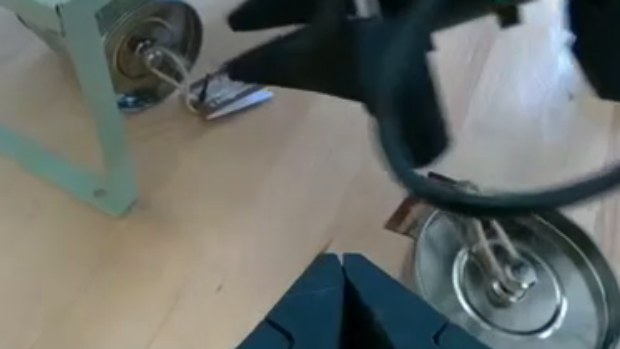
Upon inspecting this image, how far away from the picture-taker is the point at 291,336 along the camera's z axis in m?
0.069

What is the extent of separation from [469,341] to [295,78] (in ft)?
0.706

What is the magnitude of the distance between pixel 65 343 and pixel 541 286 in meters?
0.206

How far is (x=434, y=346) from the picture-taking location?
6.7cm

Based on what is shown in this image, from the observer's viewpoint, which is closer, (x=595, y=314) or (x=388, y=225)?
(x=595, y=314)

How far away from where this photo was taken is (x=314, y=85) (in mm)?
270

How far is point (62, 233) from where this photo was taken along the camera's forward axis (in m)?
0.276

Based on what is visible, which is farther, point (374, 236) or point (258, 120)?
point (258, 120)

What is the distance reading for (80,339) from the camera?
0.805 ft

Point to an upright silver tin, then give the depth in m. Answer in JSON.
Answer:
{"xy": [517, 293], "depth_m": 0.194}

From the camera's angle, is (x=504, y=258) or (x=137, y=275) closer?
(x=504, y=258)

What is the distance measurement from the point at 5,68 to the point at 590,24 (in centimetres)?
33.0

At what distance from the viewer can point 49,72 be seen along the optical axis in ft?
1.123

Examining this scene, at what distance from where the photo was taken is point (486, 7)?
0.829 feet

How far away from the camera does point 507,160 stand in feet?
1.152

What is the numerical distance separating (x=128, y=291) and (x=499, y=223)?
0.176m

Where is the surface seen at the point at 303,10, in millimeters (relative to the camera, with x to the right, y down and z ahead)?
(-4, -92, 306)

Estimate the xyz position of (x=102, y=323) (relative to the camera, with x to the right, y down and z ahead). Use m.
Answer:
(-0.100, 0.071, 0.252)
